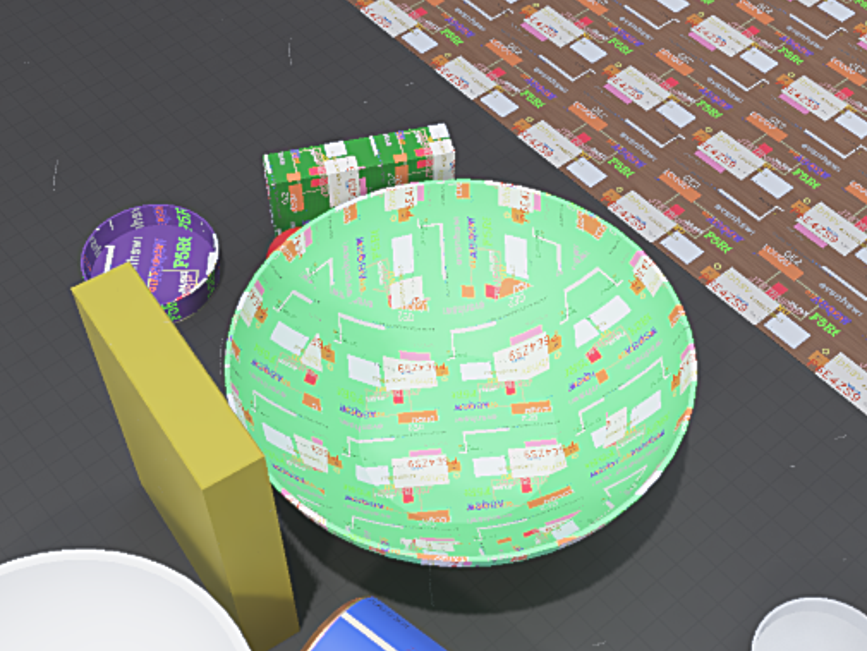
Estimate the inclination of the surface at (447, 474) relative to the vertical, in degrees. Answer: 90
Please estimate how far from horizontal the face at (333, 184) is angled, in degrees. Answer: 90
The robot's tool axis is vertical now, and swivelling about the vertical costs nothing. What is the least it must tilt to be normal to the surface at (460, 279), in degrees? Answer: 48
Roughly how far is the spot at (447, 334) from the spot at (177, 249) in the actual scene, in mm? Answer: 173
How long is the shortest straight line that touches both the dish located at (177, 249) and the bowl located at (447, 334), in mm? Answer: 75
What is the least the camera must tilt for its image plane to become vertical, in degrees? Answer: 52
